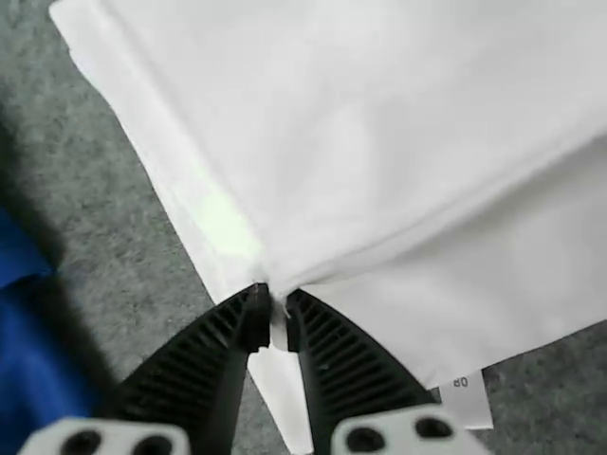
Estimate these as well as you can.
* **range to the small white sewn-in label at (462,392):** 14.8cm.
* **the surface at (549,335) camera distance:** 13.6cm.
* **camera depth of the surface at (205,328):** 10.5cm.
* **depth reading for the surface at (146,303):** 16.0cm.
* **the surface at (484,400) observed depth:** 14.8cm.
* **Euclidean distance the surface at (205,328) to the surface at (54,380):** 8.5cm.
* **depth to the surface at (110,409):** 8.1cm.
